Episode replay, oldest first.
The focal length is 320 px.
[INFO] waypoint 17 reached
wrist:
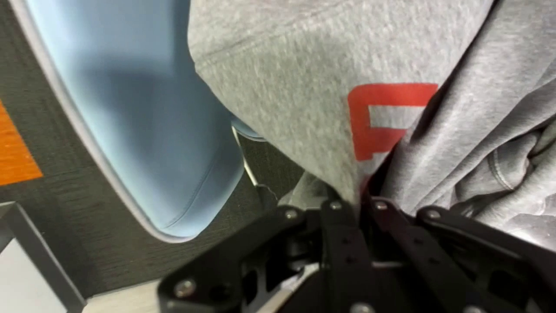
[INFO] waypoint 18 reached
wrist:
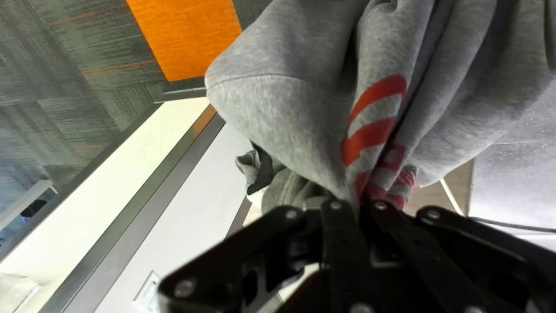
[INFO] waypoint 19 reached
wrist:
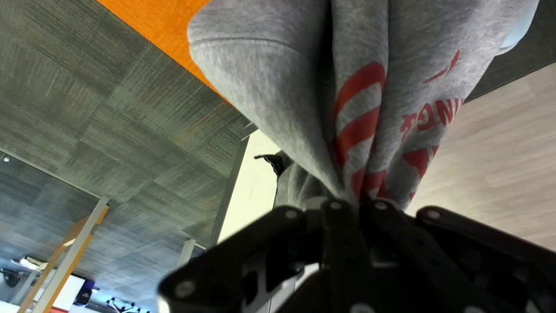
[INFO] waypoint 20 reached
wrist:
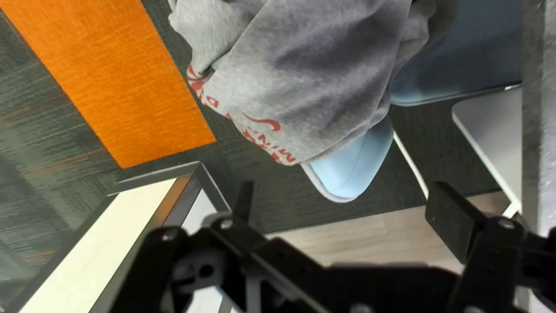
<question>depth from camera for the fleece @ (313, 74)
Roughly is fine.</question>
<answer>32 centimetres.</answer>
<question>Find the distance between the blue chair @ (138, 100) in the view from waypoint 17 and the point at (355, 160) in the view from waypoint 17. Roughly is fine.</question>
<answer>25 centimetres.</answer>
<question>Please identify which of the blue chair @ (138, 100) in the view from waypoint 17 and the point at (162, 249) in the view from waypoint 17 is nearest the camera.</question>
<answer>The blue chair @ (138, 100) in the view from waypoint 17.</answer>
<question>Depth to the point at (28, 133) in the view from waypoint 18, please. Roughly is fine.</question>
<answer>252 centimetres.</answer>
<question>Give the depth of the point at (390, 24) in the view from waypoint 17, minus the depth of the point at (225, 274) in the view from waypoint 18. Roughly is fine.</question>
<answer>6 centimetres.</answer>
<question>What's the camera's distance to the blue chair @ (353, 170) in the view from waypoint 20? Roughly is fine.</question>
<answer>46 centimetres.</answer>
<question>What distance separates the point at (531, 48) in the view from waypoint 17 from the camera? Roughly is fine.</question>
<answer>17 centimetres.</answer>
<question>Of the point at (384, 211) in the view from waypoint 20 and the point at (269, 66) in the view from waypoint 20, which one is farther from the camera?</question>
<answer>The point at (384, 211) in the view from waypoint 20.</answer>
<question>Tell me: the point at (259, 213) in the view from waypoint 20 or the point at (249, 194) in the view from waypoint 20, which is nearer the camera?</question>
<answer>The point at (249, 194) in the view from waypoint 20.</answer>
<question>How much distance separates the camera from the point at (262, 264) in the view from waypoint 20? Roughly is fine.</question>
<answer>9 centimetres.</answer>
